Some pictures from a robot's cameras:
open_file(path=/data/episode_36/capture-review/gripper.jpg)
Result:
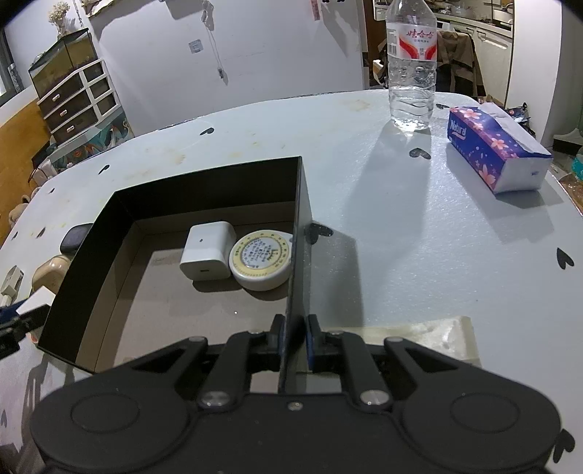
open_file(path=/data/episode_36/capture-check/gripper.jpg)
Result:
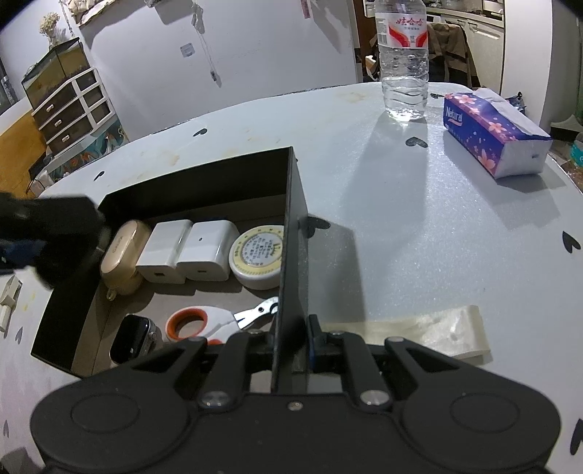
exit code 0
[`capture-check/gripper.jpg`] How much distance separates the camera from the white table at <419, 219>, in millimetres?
roughly 211 millimeters
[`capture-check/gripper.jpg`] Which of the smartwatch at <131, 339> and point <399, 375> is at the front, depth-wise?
point <399, 375>
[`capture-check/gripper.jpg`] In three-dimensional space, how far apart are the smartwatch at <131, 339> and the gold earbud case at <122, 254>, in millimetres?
roughly 76 millimeters
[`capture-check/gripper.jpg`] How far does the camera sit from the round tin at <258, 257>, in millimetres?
roughly 194 millimeters
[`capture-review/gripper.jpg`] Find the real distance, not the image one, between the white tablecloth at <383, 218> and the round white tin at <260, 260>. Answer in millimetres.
roughly 116 millimeters
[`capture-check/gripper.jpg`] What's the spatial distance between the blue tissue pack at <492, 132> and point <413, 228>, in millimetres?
roughly 140 millimeters
